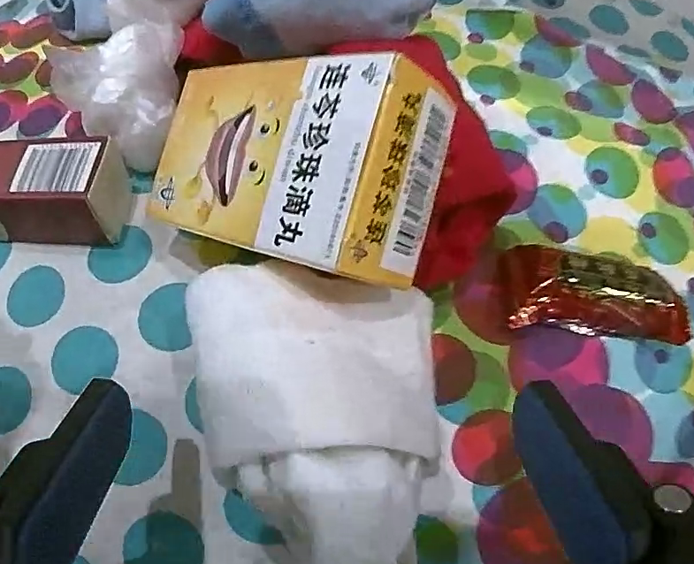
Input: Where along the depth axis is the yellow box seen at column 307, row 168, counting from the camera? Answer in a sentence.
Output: That's 0.122 m.
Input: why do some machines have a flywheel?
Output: A flywheel stores rotational energy and smooths out changes in speed.
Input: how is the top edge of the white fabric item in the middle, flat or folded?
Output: It's folded over into a wide cuff.
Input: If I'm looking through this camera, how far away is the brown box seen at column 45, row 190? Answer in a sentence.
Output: Its depth is about 0.161 m.
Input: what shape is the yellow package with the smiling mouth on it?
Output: It's a rectangular box.
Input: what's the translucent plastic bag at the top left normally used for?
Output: holding or carrying things
